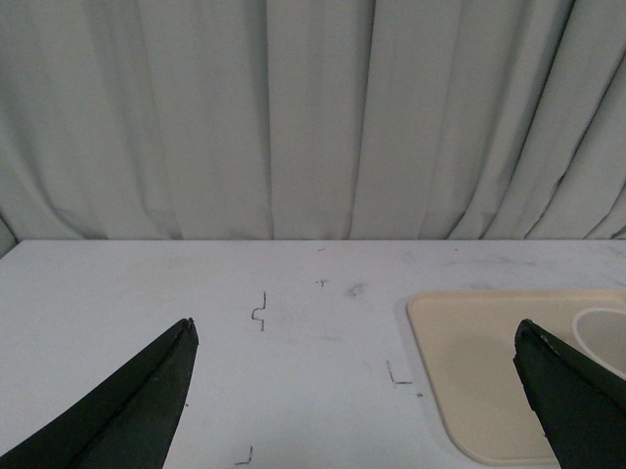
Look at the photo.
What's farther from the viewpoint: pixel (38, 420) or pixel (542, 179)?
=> Pixel (542, 179) is further away.
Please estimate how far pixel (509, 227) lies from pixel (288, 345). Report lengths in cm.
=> It comes to 40.5 centimeters.
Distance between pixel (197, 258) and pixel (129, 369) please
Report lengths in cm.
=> It's about 52.2 centimeters.
